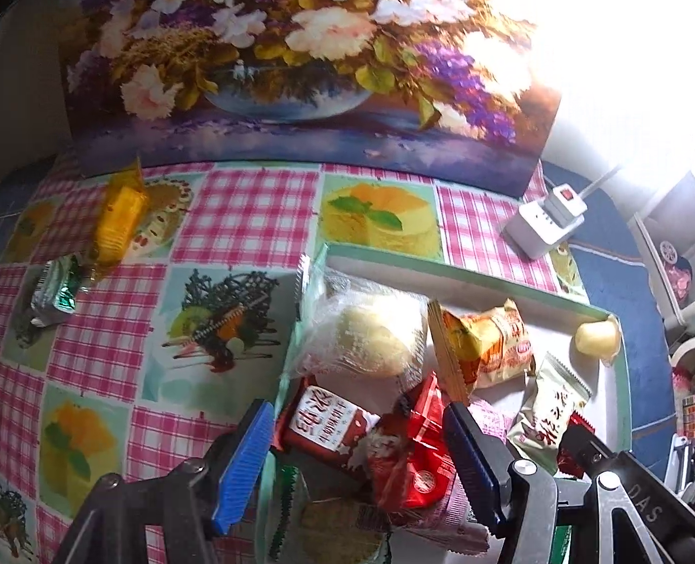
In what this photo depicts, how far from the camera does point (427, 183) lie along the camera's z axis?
317mm

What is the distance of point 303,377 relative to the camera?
0.18 meters

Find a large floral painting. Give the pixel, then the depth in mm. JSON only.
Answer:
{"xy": [300, 56], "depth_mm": 236}

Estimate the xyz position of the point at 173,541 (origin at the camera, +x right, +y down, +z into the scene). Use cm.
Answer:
(-3.7, 5.1, 3.9)

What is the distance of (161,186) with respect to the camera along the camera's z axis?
0.29m

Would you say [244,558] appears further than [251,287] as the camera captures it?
No

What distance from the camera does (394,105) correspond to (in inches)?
10.58

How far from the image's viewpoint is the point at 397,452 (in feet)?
0.38

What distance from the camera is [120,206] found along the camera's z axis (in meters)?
0.22

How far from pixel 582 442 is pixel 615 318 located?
15.8cm

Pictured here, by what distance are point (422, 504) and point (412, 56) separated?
0.33 meters

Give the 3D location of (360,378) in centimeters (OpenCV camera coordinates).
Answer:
(0.8, 5.8, 18.0)

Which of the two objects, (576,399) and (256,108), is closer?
(576,399)

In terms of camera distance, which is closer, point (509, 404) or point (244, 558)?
point (244, 558)

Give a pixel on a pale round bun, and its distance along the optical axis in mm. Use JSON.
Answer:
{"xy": [371, 335], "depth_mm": 178}

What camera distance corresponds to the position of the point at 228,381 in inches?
7.86

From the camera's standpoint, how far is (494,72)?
8.99 inches

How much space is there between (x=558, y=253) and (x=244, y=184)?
0.35m

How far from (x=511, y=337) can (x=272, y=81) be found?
0.30 metres
